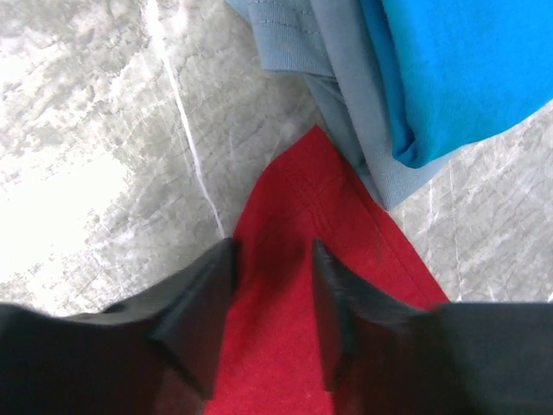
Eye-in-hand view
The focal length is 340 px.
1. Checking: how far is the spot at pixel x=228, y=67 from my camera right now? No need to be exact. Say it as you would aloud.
five inches
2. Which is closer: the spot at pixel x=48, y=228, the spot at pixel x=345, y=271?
the spot at pixel x=345, y=271
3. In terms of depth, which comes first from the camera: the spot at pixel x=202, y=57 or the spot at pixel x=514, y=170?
the spot at pixel x=202, y=57
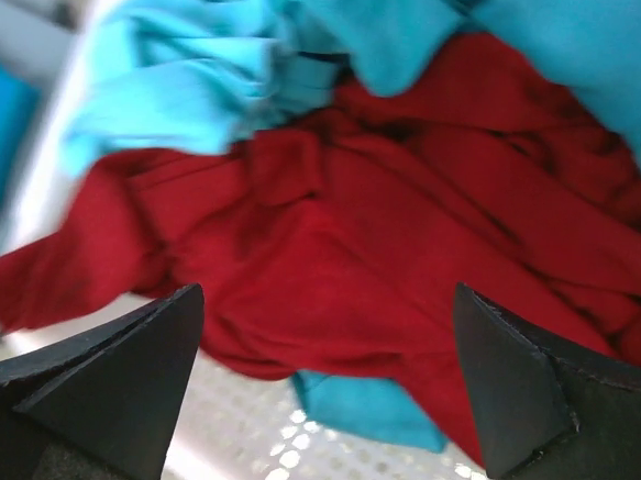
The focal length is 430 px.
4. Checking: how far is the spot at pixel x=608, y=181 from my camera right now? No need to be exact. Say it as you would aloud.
seven inches
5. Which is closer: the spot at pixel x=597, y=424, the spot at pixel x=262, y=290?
the spot at pixel x=597, y=424
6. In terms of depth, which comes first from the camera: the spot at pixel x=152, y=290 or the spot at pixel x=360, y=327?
the spot at pixel x=360, y=327
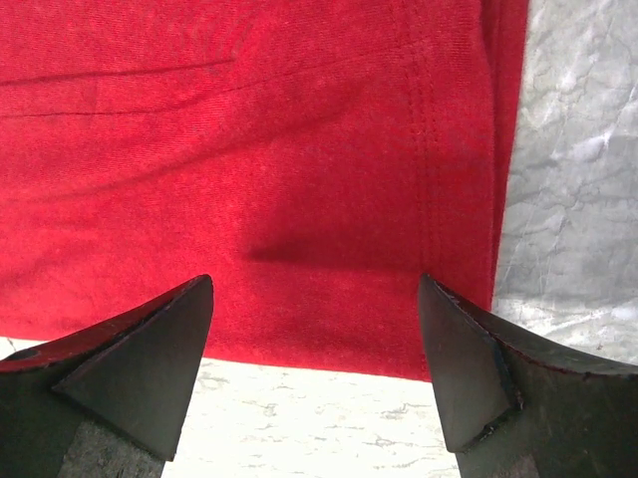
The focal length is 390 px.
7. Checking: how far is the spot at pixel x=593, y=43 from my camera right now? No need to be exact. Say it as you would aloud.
four inches
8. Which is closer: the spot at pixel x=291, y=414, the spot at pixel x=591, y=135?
the spot at pixel x=591, y=135
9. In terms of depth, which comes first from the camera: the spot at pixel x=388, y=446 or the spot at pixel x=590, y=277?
the spot at pixel x=590, y=277
